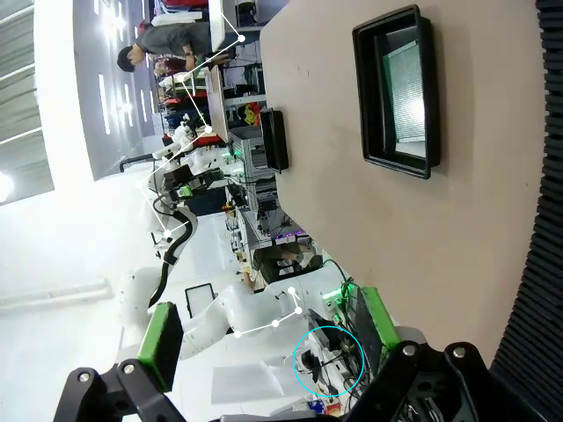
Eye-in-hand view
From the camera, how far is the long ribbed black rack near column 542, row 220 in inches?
7.6
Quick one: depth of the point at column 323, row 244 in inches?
29.6
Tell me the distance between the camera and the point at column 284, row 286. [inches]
39.9
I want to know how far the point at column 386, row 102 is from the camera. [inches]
15.4
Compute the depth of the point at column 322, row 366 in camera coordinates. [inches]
47.7
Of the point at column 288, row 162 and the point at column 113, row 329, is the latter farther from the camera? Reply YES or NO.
YES
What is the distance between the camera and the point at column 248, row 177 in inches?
99.3
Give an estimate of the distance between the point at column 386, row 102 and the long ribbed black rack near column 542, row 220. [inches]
10.3
